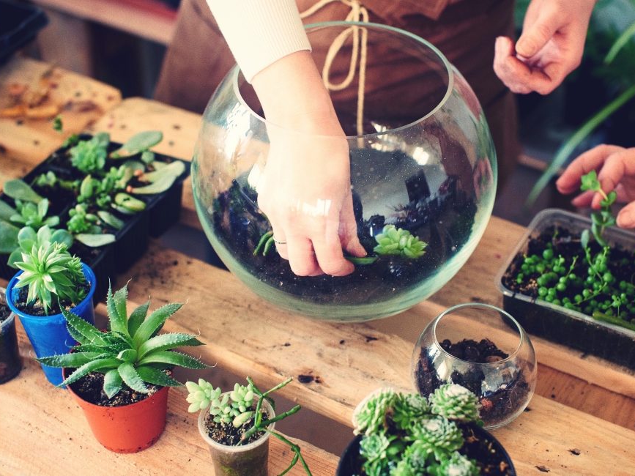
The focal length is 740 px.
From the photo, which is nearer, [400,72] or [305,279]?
[305,279]

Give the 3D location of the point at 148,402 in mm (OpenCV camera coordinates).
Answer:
(-176, 171, 769)

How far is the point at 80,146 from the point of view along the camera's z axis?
1.08m

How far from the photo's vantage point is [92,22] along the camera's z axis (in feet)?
7.27

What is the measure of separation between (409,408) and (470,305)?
0.22m

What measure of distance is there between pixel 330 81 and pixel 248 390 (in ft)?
1.57

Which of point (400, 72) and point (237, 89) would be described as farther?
point (400, 72)

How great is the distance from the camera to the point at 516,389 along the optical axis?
79 cm

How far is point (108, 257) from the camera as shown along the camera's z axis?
957 mm

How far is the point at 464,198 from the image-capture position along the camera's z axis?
2.71ft

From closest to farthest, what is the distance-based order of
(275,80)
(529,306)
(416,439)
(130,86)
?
(416,439)
(275,80)
(529,306)
(130,86)

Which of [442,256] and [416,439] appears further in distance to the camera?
[442,256]

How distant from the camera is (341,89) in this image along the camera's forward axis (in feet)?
3.44

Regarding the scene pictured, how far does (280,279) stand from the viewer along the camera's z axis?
0.84 metres

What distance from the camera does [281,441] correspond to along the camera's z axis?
2.74ft

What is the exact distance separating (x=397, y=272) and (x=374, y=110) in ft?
1.13

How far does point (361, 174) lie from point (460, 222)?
0.47 feet

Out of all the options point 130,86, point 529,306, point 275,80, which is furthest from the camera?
point 130,86

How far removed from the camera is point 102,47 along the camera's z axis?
2307 millimetres

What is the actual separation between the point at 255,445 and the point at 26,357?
353 mm

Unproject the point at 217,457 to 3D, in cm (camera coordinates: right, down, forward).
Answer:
(-10, 22, 74)

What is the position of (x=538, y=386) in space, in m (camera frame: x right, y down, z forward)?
(0.28, 0.19, 0.92)

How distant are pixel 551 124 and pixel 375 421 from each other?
2074 millimetres
